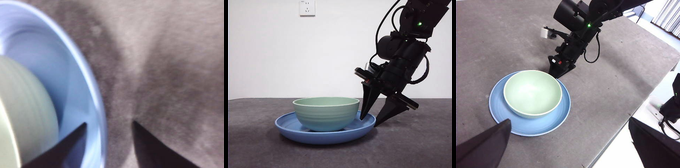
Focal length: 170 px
What's the forward offset of the blue plate near (73,81) from the fingertips along the tool axis in inches?
~0.6 inches

Describe the move, relative to the hand, that would put the fingertips at the green bowl near (18,121). Measure in inches.
left 2.0 inches / up 0.9 inches / back 1.0 inches

how far left-right is the blue plate near (73,81) relative to the hand
Measure in inches.
left 1.1 inches

What vertical correction in the tool frame aligns the tool tip with the blue plate near (73,81) in inches?
up 1.2 inches

